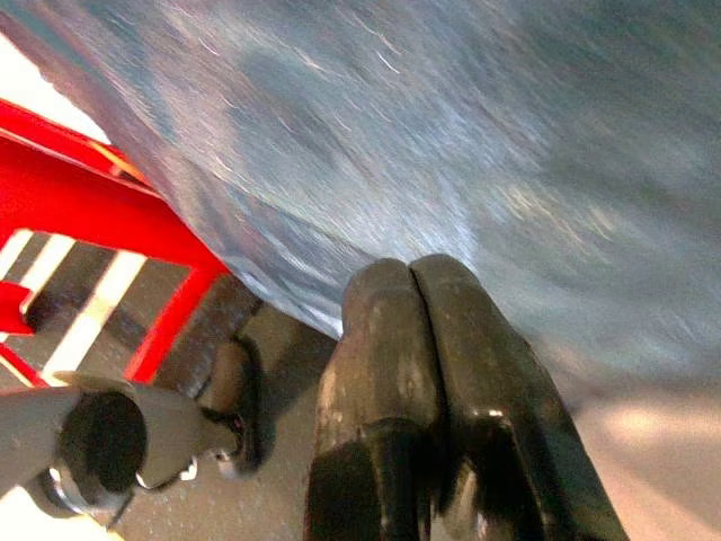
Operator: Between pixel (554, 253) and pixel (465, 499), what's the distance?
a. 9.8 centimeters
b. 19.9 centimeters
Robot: a.
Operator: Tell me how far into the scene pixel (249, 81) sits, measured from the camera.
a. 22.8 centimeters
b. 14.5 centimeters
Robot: b.
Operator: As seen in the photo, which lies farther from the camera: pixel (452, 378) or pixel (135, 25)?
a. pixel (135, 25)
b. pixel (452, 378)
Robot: a.
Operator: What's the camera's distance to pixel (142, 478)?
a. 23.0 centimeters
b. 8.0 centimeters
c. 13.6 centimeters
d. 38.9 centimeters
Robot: d.
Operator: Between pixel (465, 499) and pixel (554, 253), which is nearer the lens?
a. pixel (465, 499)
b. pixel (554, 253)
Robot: a.
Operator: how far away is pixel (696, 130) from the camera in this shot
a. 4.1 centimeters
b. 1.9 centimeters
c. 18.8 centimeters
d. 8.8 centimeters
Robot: d.
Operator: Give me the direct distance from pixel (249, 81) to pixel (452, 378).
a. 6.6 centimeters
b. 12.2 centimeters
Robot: b.
